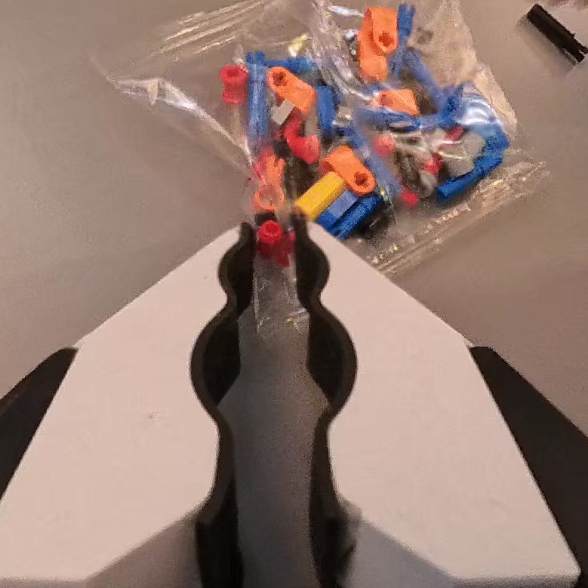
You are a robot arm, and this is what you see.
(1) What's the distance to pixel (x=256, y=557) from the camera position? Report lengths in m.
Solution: 0.146m.
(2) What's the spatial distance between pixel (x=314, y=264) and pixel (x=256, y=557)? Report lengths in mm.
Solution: 75mm.
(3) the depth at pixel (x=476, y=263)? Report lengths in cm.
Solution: 18.1cm.
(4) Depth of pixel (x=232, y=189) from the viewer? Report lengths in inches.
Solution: 6.5in.
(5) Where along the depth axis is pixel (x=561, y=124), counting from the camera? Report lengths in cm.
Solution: 20.1cm.
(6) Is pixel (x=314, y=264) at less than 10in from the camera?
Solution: Yes.
